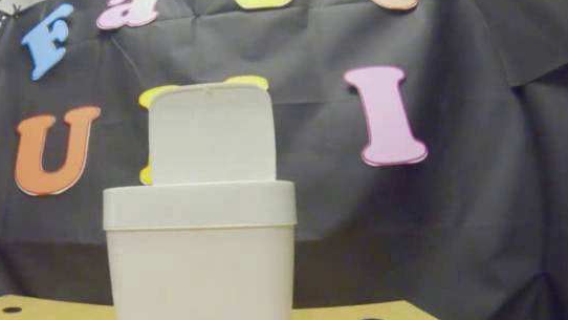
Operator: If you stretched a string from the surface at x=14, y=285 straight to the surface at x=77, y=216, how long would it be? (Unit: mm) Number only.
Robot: 363
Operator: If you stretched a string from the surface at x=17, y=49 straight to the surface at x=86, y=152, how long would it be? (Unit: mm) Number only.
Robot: 697
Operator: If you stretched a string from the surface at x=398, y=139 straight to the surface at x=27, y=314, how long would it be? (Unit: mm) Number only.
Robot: 1036
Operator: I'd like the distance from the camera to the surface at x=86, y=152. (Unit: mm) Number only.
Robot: 827
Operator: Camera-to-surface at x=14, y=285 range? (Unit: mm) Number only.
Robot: 706
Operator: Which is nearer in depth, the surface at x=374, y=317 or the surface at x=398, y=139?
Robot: surface at x=374, y=317
